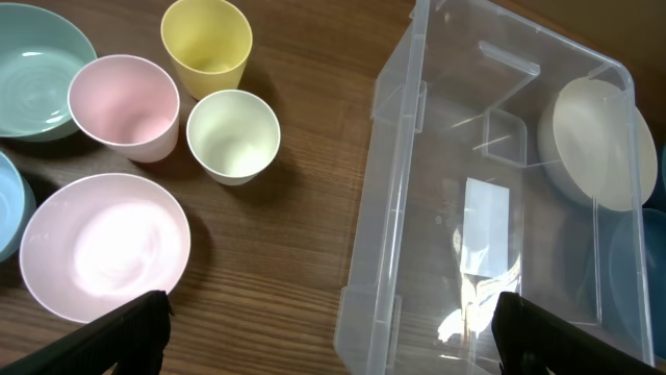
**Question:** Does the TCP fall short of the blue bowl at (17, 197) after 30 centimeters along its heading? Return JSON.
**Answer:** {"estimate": false}

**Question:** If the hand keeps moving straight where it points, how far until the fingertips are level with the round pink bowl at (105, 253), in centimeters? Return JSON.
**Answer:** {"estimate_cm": 17.5}

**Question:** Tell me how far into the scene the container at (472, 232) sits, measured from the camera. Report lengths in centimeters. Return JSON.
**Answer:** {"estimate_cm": 43.0}

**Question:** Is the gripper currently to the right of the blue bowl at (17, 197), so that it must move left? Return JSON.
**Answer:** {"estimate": true}

